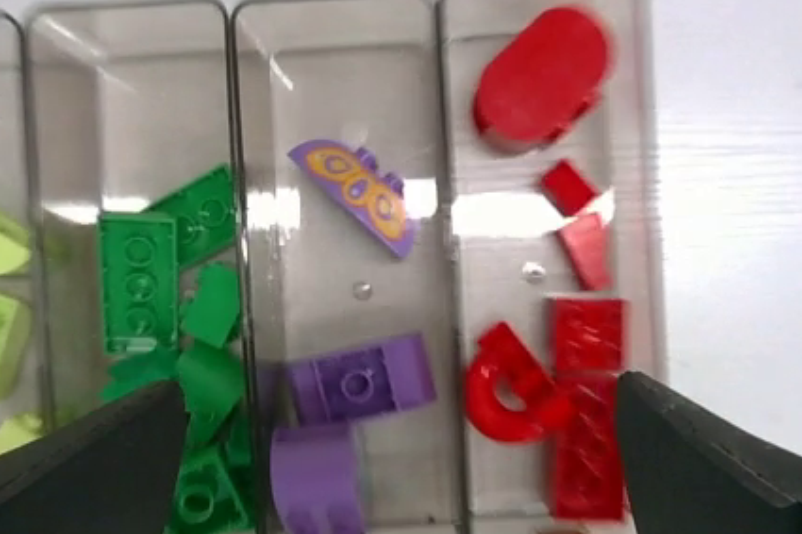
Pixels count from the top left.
Scanning upward from the bottom edge of the image, which of the purple brick at (314,459) or the red round lego at (540,83) do you hit first? Answer in JSON.
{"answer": "the purple brick"}
If the robot was trying to centre the red round lego at (540,83), did its aim overshoot to the right? Answer in JSON.
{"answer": "no"}
Which side of the purple lego at (372,380), left or right from the camera's view, is farther from the red round lego at (540,83) for a hand to reach in? Answer in JSON.
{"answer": "left"}
If this picture were rotated 90 degrees clockwise, which of the red round lego at (540,83) or the purple brick at (314,459) would be further left? Answer in JSON.
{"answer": "the purple brick"}
